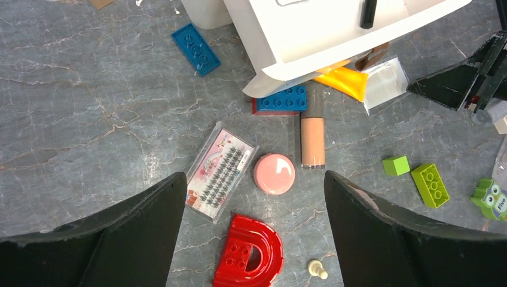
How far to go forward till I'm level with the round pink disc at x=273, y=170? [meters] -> 0.110 meters
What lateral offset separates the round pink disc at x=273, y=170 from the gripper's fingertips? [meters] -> 0.024 meters right
